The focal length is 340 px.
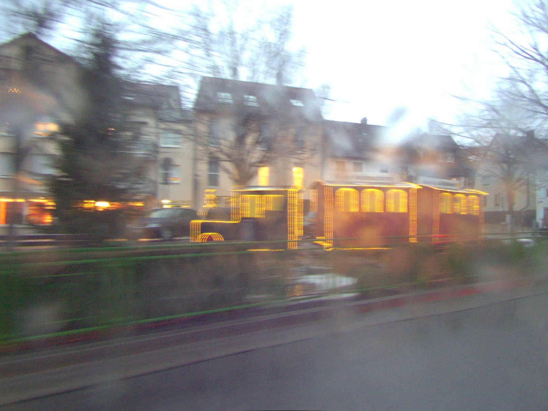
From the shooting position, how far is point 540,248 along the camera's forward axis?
26.9 feet

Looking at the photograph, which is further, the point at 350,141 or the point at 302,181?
the point at 350,141

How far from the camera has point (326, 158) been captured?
28.5 metres

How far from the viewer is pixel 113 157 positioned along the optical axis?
11017mm

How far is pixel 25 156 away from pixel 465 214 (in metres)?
13.1

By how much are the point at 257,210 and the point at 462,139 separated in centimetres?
870

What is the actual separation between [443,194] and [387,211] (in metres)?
2.68

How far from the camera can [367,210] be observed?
1034 centimetres

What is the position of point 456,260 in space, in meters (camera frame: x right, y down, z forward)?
(3.67, 1.06, 6.60)

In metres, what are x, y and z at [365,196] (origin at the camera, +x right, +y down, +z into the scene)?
(2.86, -0.27, 10.36)

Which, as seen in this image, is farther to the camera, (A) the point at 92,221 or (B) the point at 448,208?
(B) the point at 448,208

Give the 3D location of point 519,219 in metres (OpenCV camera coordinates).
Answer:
(31.34, 1.69, 41.74)

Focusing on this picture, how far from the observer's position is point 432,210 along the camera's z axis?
37.1 feet

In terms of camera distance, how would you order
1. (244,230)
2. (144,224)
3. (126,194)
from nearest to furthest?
(244,230), (126,194), (144,224)

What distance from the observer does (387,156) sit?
97.5 ft

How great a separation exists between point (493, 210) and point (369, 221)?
4539cm

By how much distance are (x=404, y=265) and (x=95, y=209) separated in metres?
9.16

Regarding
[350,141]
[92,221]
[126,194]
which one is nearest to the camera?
[92,221]

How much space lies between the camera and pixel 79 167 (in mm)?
11144

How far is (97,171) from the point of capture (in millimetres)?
11019

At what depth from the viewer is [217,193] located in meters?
26.0

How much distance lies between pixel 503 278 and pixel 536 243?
1.91 meters

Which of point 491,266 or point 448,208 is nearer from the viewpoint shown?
point 491,266
